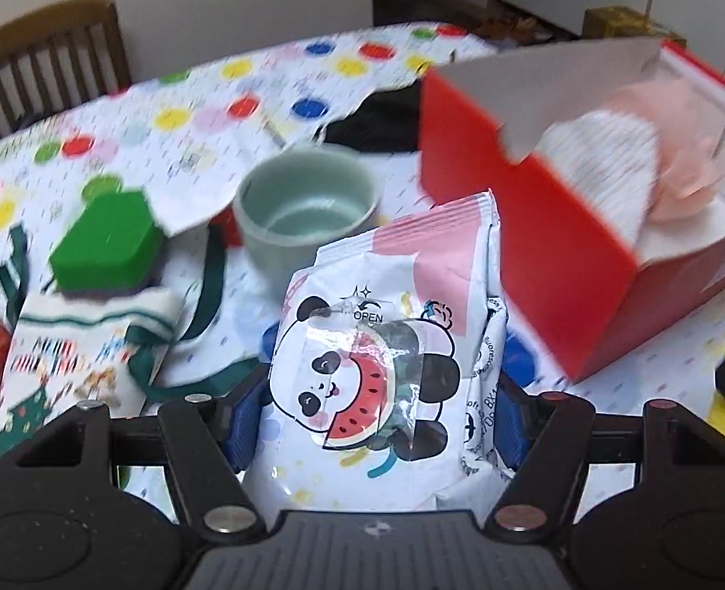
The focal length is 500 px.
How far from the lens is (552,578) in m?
0.05

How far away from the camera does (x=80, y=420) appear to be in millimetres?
85

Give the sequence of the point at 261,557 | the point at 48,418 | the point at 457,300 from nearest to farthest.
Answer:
the point at 261,557
the point at 457,300
the point at 48,418

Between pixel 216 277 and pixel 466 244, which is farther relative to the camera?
pixel 216 277

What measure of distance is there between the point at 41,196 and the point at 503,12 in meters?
2.58

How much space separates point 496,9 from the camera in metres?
2.29

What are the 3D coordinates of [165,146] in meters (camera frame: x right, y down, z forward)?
(-0.192, -0.140, 0.438)

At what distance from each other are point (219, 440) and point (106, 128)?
49.4 centimetres

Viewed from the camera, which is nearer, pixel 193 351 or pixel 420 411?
pixel 420 411

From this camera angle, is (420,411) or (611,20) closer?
(420,411)

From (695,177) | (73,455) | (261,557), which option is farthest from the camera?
(695,177)

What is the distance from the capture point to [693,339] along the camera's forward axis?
28.0 centimetres

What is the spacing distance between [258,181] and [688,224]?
1.107ft

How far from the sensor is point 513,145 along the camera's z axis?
388mm

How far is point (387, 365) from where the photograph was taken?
4.87 inches

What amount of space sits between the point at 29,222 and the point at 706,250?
0.51m

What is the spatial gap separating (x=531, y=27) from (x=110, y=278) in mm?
2514

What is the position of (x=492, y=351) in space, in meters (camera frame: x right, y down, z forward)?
(0.032, 0.014, 0.121)

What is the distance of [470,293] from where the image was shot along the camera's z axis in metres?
0.13

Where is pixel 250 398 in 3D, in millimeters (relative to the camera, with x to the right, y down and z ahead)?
(-27, 25, 117)

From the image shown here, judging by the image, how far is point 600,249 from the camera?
21.0 cm

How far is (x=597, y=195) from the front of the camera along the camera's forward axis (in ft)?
1.02
